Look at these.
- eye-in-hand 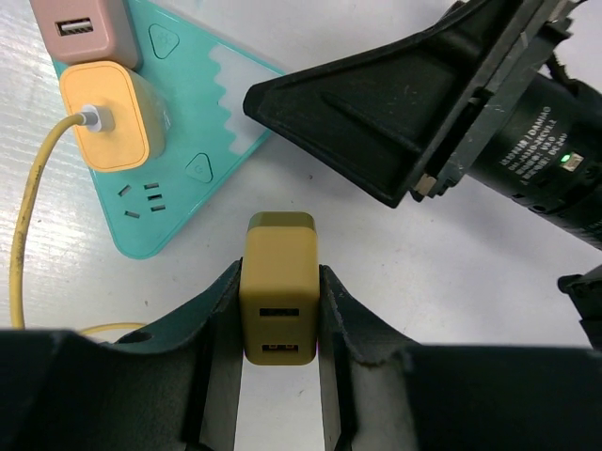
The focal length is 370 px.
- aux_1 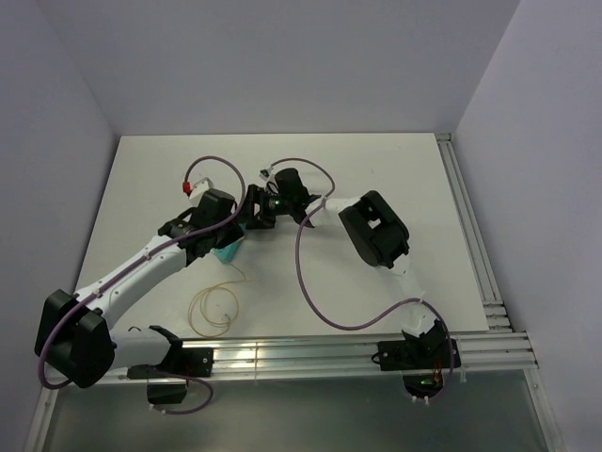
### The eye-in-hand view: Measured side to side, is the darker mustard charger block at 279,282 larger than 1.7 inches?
No

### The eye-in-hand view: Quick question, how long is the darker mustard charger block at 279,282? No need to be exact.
Approximately 2 inches

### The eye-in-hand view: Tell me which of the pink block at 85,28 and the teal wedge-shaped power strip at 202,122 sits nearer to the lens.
The pink block

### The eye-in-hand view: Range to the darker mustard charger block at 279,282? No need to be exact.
Approximately 5 inches

